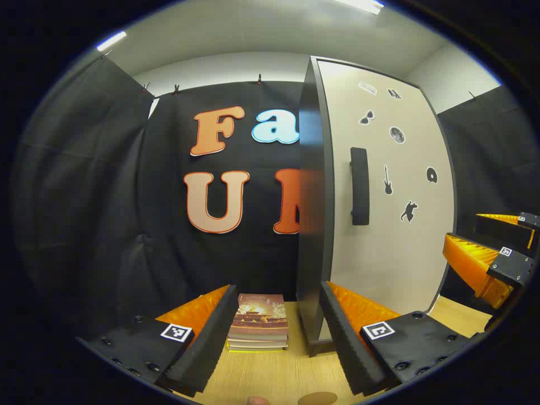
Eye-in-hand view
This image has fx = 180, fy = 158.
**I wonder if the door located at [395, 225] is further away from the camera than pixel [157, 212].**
No.

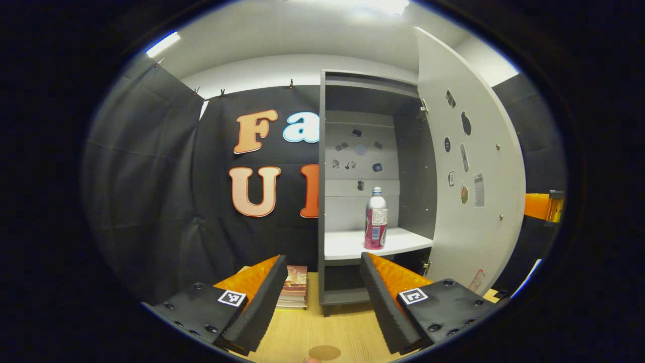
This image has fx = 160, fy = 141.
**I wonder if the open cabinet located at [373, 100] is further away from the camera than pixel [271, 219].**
No.

